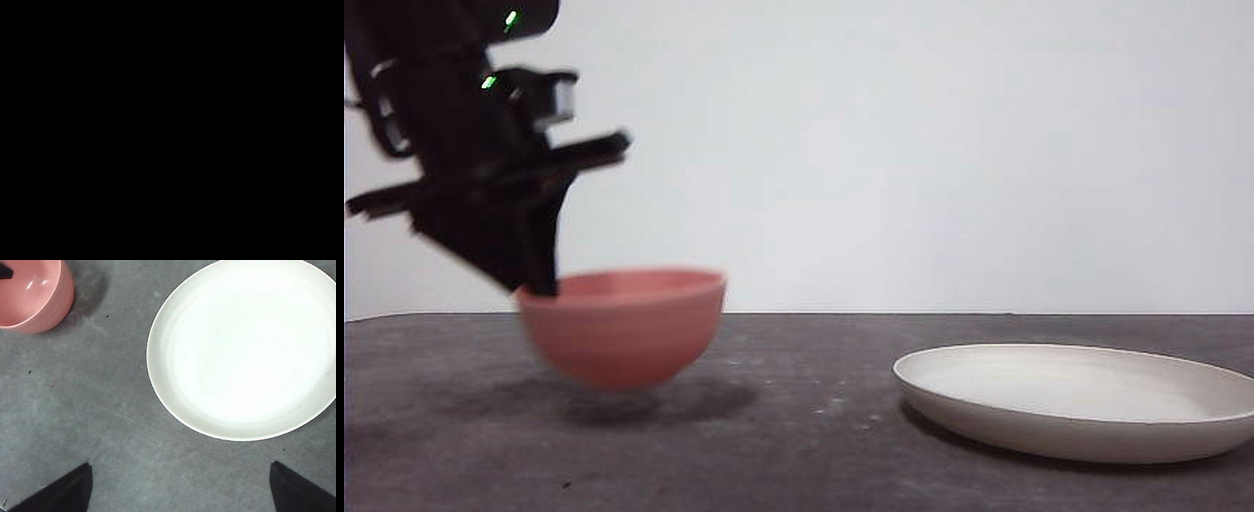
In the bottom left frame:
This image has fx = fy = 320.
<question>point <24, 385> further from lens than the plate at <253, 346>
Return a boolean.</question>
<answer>True</answer>
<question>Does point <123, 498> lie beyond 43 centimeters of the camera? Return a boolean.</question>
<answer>False</answer>
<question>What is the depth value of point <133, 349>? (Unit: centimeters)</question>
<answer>38.6 centimeters</answer>
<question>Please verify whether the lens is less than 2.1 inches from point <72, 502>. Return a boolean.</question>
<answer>False</answer>
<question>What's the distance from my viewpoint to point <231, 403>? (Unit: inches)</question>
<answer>12.6 inches</answer>
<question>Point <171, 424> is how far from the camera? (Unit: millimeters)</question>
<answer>336 millimeters</answer>
